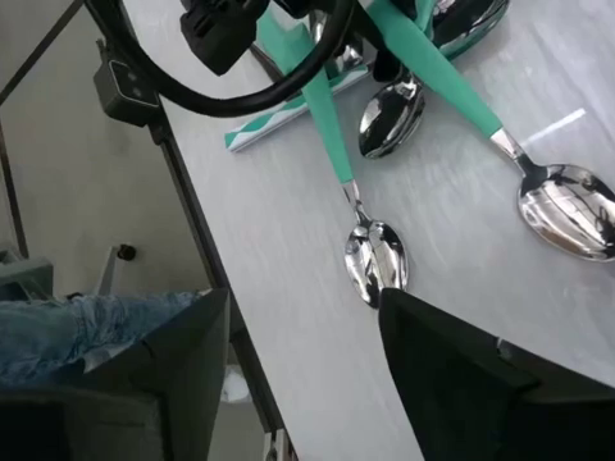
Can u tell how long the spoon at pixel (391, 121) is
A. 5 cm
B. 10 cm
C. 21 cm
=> A. 5 cm
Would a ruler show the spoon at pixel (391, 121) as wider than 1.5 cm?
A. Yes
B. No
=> A. Yes
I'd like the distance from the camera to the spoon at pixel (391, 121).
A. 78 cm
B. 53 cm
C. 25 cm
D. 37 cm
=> C. 25 cm
